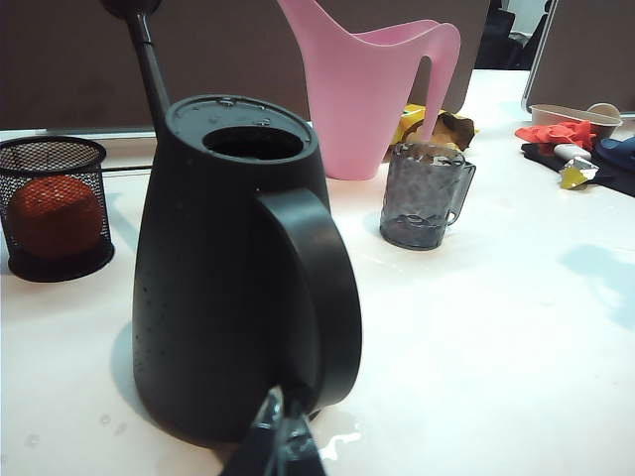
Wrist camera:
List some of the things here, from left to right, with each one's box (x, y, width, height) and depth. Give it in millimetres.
- black mesh pen holder: [0, 136, 114, 146]; 359 mm
- red ball: [7, 176, 96, 84]; 361 mm
- black watering can: [101, 0, 260, 446]; 220 mm
- pink watering can: [278, 0, 182, 179]; 567 mm
- yellow snack wrapper: [391, 103, 86, 48]; 807 mm
- red cloth: [515, 120, 81, 31]; 879 mm
- black mat: [521, 143, 114, 53]; 760 mm
- beige bowl: [530, 104, 92, 36]; 931 mm
- yellow snack wrapper: [560, 158, 39, 31]; 700 mm

